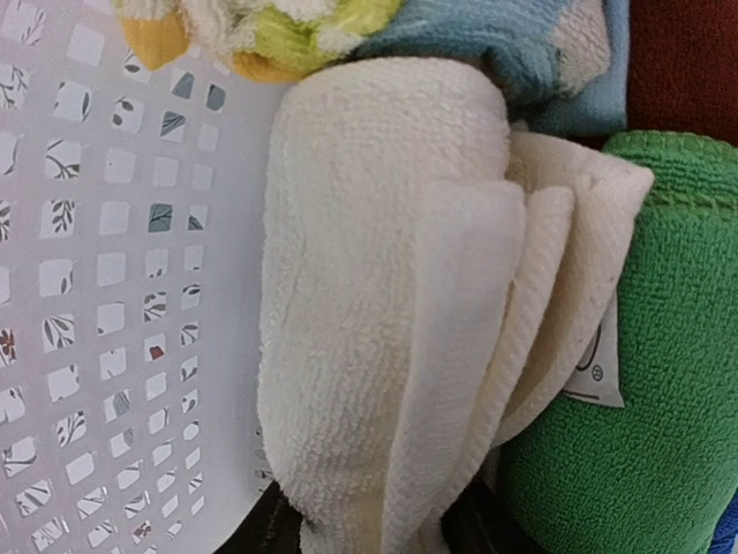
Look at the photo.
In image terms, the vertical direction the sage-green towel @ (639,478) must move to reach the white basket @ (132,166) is up.
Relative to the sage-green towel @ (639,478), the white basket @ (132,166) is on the left in the image.
